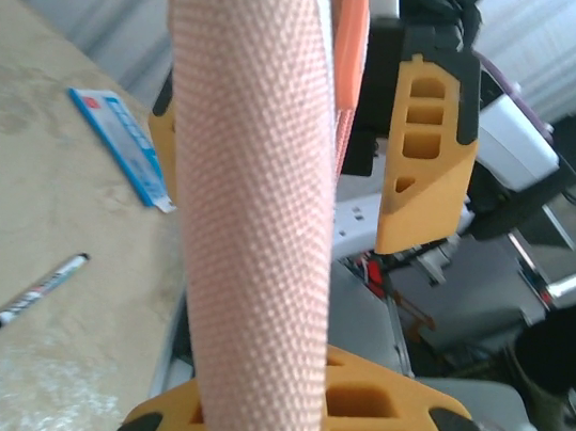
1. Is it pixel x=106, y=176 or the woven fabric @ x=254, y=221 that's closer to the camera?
woven fabric @ x=254, y=221
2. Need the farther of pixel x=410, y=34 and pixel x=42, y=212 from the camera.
pixel x=42, y=212
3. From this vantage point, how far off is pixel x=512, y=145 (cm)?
38.4
